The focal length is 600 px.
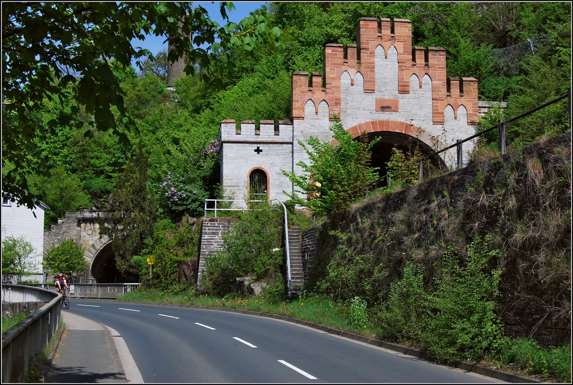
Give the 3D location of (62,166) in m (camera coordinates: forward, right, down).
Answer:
(56.38, -21.22, -2.42)

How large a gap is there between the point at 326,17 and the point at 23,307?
1284 inches

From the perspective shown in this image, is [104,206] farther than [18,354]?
Yes

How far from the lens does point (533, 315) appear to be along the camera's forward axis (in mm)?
9766

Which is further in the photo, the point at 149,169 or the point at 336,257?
the point at 149,169

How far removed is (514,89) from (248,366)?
2980 centimetres

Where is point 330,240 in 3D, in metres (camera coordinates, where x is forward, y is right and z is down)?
(22.28, 1.65, 1.78)

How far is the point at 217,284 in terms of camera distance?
96.5ft

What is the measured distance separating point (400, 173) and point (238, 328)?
6.38 meters

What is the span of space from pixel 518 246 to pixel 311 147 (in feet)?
67.6

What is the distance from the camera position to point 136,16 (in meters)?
7.30

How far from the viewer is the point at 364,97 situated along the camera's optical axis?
100 ft

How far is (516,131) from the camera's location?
27.6 metres

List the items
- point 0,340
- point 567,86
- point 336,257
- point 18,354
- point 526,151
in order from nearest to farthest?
point 0,340 < point 18,354 < point 526,151 < point 336,257 < point 567,86

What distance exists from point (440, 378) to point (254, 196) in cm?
2257

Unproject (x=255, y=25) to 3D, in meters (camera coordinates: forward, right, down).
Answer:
(8.44, -0.44, -2.36)

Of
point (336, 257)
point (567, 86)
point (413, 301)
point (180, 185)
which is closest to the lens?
point (413, 301)

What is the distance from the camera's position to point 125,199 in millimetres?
42531

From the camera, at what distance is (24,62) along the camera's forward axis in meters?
9.05

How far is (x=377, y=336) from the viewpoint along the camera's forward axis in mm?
14000

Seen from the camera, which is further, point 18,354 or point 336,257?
point 336,257

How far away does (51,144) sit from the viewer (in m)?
60.0

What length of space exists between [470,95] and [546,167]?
881 inches
